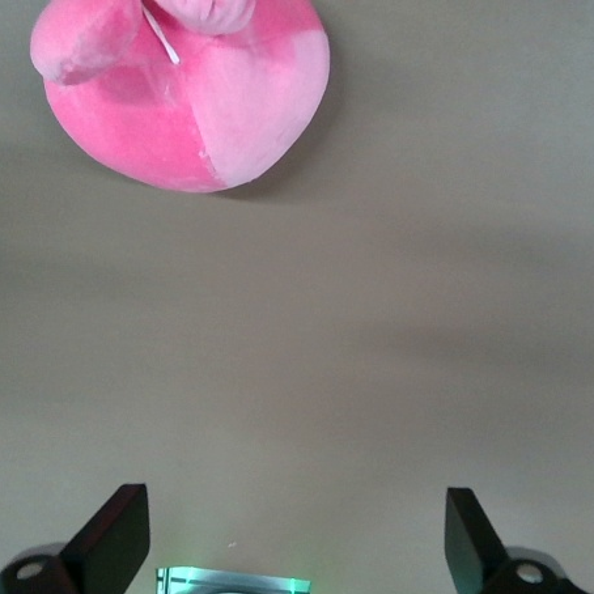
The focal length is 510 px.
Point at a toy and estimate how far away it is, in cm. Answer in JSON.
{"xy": [182, 92], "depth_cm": 28.2}
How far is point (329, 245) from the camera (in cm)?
46.7
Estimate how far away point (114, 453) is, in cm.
55.7
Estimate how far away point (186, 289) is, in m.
0.481
